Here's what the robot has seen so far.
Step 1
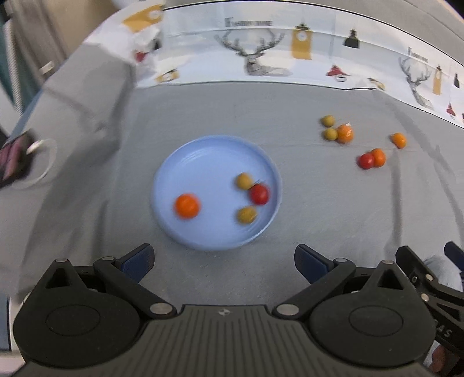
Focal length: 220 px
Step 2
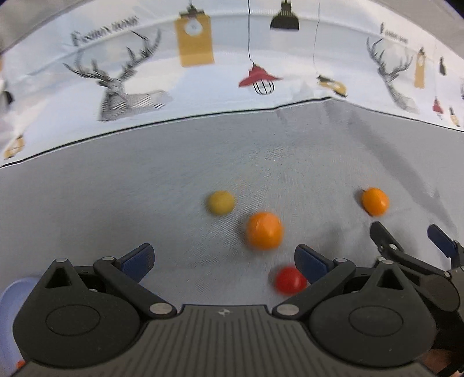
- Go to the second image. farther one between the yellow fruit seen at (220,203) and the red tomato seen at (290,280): the yellow fruit
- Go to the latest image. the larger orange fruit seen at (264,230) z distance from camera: 19.5 cm
